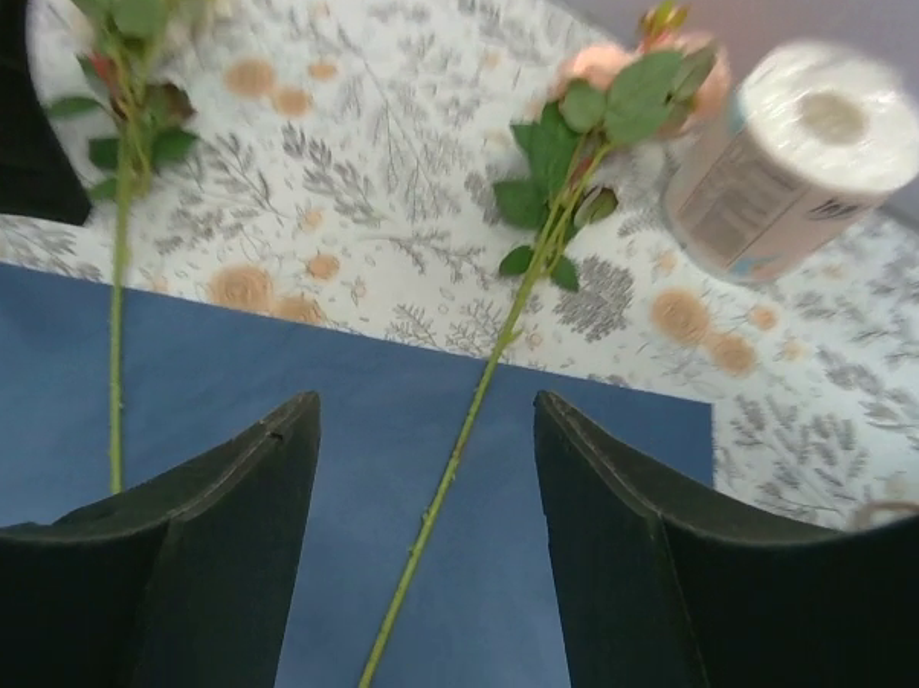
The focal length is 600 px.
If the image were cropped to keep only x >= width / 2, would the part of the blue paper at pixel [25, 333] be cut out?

yes

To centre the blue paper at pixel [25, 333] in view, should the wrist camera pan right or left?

left

